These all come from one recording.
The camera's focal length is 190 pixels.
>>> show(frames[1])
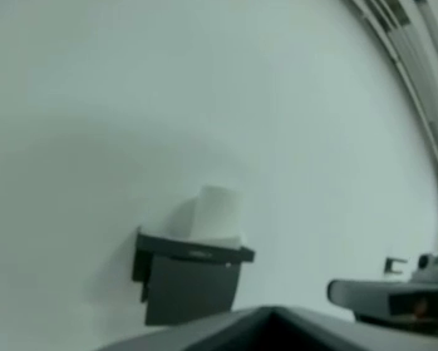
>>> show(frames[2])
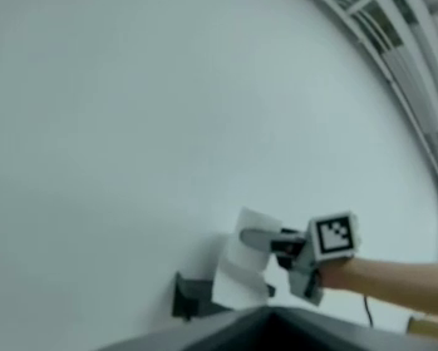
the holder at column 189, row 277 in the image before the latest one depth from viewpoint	234mm
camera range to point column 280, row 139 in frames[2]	506mm
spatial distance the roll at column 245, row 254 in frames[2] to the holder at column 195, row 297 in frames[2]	111mm
